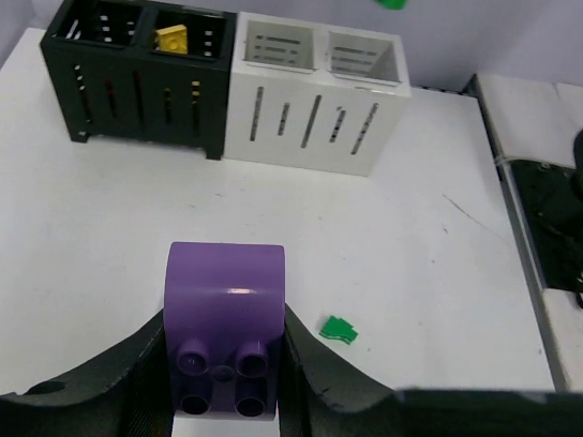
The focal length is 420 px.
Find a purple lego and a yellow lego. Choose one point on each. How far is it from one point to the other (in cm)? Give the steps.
Purple lego: at (223, 310), depth ≈ 11.0 cm
Yellow lego: at (172, 38), depth ≈ 46.2 cm
Gap across the image ≈ 27.0 cm
Depth gap = 46.2 − 11.0 = 35.2 cm
Distance = √(gap across the image² + depth gap²) = √(27.0² + 35.2²) = 44.4 cm
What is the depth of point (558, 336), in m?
0.449
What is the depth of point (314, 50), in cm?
44.8
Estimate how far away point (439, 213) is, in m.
0.525
